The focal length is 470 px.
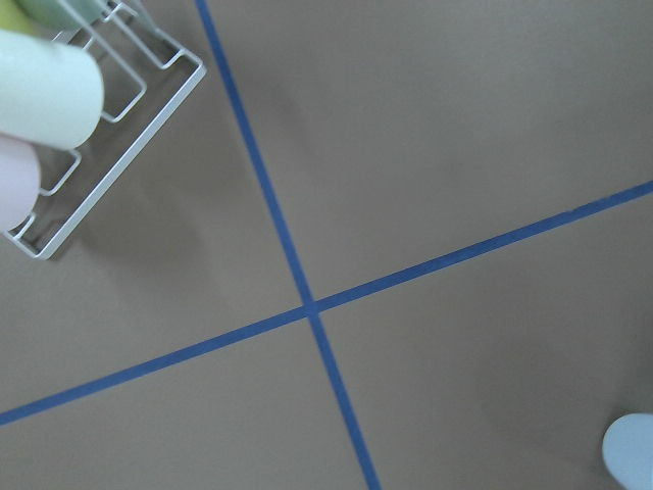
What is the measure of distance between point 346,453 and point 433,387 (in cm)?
8.8

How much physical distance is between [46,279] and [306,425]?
0.838 feet

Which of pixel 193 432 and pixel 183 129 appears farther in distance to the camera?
pixel 183 129

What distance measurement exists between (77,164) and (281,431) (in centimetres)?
28.7

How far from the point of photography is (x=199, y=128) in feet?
1.365

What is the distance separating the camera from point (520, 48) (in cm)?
41.1

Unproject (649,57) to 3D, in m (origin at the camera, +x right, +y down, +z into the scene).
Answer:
(0.277, -0.163, 0.404)

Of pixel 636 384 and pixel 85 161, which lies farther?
pixel 85 161

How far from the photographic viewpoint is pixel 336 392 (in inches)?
15.23

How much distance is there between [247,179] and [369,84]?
0.442 feet

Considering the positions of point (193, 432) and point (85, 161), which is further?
point (85, 161)

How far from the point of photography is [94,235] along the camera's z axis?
1.347 ft

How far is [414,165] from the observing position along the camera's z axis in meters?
0.404

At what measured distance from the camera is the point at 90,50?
0.422 metres

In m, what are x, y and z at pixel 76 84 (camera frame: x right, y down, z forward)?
(-0.160, -0.104, 0.302)

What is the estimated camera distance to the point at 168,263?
405 mm

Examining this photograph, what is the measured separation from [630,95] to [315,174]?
0.275 m

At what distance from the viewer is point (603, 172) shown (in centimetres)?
39.5

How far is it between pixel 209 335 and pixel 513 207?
275 millimetres

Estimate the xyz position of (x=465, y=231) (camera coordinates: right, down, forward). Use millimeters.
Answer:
(116, -14, 396)

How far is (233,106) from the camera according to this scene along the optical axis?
41.7 cm
